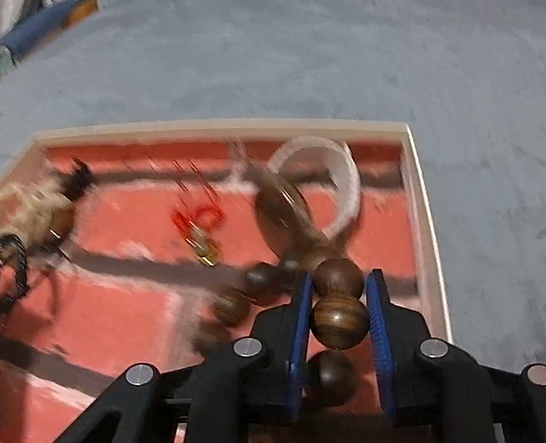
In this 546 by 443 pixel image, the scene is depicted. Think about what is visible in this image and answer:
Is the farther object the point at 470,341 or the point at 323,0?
the point at 323,0

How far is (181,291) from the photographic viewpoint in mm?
190

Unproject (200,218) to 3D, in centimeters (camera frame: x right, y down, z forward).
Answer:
(-4.7, -0.1, 22.5)

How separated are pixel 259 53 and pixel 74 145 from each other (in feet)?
0.795

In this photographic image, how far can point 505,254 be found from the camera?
0.579 feet

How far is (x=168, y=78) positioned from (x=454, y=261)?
360mm

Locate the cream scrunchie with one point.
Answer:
(28, 206)

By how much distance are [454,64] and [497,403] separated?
15.36 inches

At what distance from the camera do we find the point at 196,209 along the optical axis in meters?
0.231

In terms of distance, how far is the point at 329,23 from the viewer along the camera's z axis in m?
0.450

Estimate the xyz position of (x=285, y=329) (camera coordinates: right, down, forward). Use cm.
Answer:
(0.3, 2.8, 8.9)

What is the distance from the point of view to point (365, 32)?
41.4 cm

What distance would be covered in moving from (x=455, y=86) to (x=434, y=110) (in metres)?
0.061

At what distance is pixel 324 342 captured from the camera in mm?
111

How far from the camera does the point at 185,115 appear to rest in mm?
318

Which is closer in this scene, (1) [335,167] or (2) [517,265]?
(2) [517,265]

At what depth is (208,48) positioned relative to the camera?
0.433m

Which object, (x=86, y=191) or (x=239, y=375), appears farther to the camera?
(x=86, y=191)
